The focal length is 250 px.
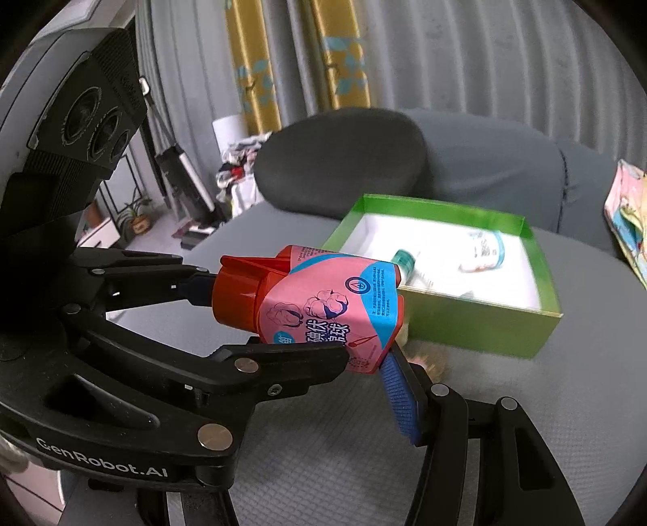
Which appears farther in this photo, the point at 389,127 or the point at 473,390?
the point at 389,127

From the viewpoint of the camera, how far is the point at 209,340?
0.28 m

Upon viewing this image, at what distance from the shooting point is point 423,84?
655 mm

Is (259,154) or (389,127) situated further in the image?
(259,154)

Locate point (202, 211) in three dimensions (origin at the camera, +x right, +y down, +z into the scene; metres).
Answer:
(-0.675, -0.372, 1.273)

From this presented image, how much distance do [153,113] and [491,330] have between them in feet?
5.05

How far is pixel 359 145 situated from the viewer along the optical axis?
1.380ft

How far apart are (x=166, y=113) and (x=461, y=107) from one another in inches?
68.79

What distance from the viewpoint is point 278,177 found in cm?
49.1

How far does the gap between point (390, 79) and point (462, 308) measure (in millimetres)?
920

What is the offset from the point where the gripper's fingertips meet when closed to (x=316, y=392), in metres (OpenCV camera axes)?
(-0.005, 0.070, 0.085)

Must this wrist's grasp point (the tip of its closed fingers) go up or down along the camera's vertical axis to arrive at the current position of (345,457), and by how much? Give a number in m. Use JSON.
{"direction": "down", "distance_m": 0.107}

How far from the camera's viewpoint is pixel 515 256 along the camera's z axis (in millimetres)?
274

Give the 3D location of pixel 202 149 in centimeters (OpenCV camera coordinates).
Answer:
(-75.0, -80.7, 130.0)

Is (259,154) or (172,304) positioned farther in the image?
(259,154)

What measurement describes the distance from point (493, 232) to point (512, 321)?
0.523 feet

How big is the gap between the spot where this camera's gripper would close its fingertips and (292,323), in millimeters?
42

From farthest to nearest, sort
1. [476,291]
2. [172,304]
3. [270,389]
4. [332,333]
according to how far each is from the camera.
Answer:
[172,304]
[476,291]
[332,333]
[270,389]

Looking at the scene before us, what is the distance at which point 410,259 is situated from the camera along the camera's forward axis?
29.3cm

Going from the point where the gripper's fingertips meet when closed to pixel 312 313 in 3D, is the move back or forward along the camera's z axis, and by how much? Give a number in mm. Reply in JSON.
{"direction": "back", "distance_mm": 39}

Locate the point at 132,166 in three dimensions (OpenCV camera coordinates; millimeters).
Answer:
(-1728, -1009, 1629)

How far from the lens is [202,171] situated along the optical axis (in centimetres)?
141.1

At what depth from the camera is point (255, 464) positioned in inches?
6.36

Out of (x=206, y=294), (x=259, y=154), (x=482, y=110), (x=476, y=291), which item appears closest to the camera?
(x=206, y=294)

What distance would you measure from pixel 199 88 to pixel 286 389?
5.319 ft

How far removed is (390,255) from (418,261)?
5.5 cm

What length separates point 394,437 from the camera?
168mm
